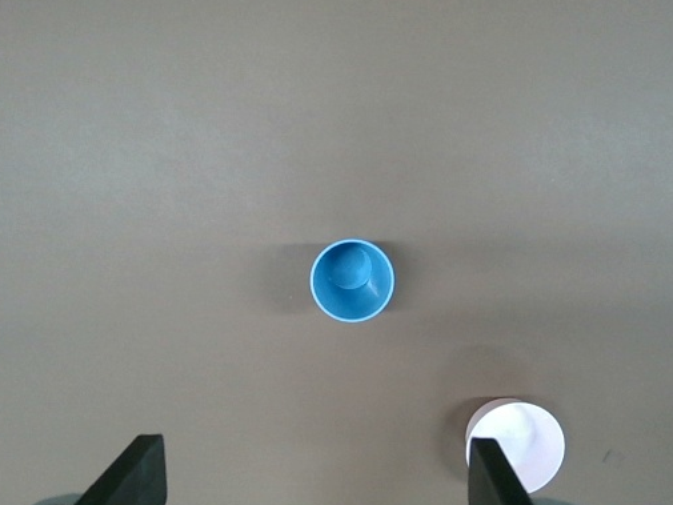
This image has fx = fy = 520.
Give me the depth of the spot at pixel (543, 429). Give it in centimetres. Format: JSON Answer: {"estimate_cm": 61.0}
Calculate the distance from the spot at pixel (504, 129) to the point @ (519, 441). Give it in centimetres. Format: JSON Answer: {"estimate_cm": 38.2}
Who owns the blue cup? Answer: I can't tell from the photo.
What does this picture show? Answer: It shows a blue cup and a round white object on a plain grey-beige surface, with two dark gripper fingers at the bottom edge.
What is the depth value of the spot at pixel (649, 345) (centimetres)? Format: JSON Answer: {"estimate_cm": 63.3}
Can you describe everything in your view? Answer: A blue cup stands near the middle of a plain grey-beige surface, seen from above. A round white object, which looks like a cup, is at the lower right, partly hidden by one of my dark gripper fingers. The other finger is visible at the lower left.
